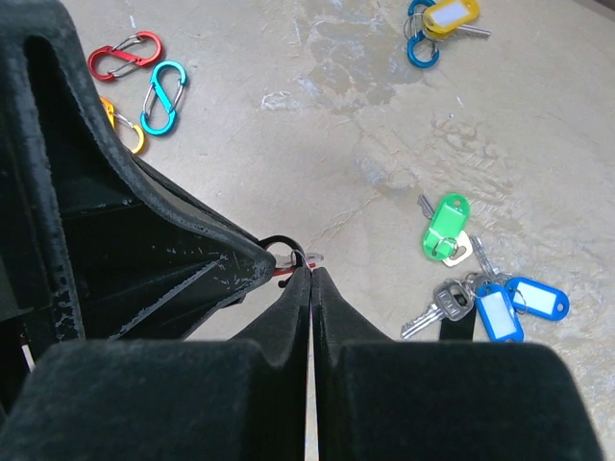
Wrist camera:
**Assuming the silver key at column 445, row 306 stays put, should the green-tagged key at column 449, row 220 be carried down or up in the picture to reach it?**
down

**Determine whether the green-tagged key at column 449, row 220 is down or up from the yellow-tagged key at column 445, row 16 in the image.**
down

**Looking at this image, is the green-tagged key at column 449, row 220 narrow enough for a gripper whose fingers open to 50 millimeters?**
yes

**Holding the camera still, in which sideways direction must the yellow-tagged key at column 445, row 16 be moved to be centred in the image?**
left

